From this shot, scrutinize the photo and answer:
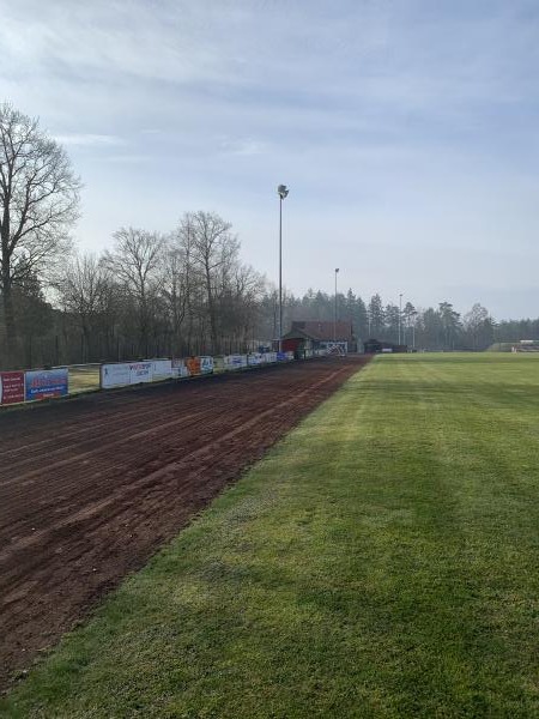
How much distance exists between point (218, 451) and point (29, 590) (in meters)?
6.59

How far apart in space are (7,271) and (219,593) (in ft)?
122

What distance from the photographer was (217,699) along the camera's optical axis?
3359mm

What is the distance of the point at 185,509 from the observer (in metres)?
7.47

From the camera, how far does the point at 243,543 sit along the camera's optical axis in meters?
6.03

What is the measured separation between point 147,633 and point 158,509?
3369mm

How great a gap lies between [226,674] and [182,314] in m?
65.0

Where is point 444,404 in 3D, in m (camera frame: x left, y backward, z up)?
(-6.26, -18.75, -1.60)

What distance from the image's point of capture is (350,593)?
4664mm

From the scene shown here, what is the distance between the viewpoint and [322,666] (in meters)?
3.66

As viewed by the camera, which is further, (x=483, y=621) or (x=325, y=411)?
(x=325, y=411)

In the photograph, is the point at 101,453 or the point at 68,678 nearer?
the point at 68,678

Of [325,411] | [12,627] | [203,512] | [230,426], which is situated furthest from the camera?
[325,411]

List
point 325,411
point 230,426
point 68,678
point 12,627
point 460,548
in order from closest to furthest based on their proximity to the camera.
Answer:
1. point 68,678
2. point 12,627
3. point 460,548
4. point 230,426
5. point 325,411

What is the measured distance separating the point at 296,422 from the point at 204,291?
5411cm

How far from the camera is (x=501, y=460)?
387 inches

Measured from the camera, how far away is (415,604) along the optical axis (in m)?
4.45

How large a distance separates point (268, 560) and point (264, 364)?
1824 inches

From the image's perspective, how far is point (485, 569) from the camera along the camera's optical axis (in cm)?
514

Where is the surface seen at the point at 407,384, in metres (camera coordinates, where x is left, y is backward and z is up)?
(-7.42, -28.19, -1.32)

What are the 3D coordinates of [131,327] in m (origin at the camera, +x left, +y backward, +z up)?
(16.09, -61.09, 3.69)

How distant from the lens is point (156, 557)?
5.72 m

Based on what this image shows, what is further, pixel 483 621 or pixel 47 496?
pixel 47 496
